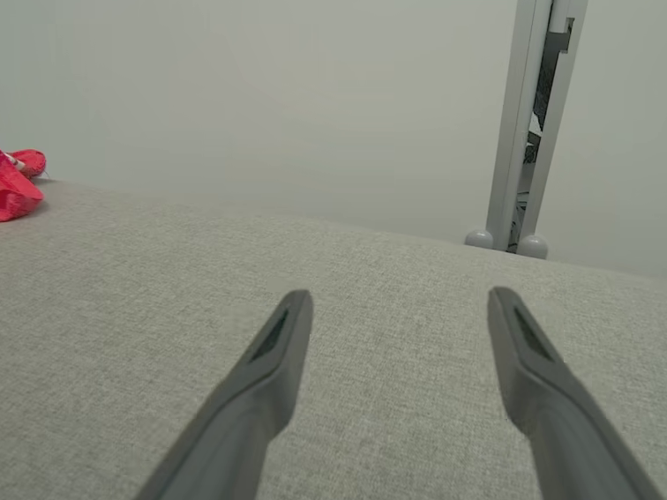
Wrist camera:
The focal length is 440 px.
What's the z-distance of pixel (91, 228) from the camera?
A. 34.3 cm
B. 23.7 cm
A
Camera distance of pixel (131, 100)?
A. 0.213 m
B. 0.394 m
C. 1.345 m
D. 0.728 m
D
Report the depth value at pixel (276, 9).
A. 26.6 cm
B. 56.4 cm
B
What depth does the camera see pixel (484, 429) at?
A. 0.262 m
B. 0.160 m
B
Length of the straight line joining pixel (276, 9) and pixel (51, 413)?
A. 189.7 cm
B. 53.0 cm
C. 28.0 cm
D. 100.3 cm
B
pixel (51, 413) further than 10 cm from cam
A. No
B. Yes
B
